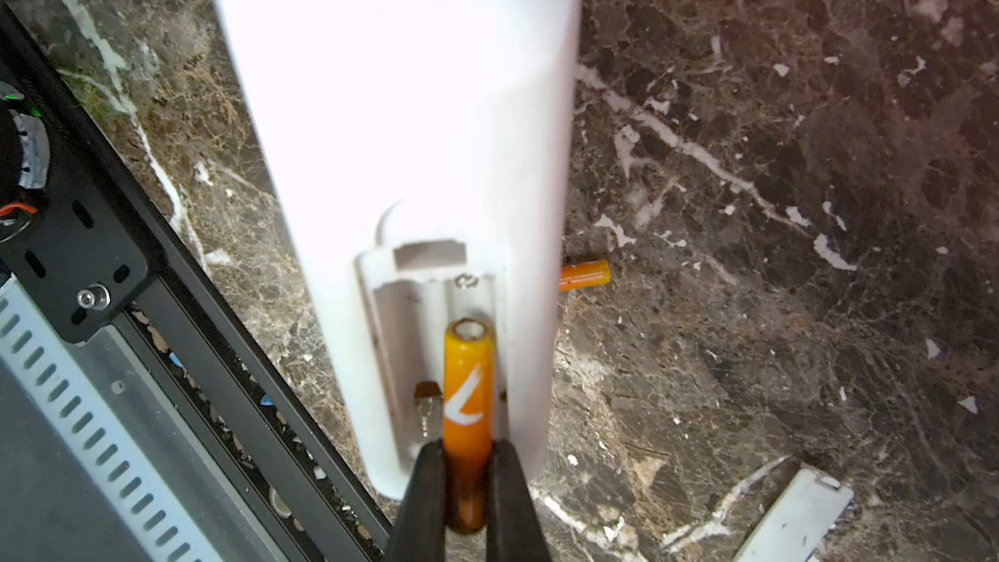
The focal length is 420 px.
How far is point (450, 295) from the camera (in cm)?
8.2
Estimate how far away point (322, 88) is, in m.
0.058
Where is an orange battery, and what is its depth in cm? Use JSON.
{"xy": [469, 334], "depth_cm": 8.0}
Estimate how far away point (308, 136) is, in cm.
6.1
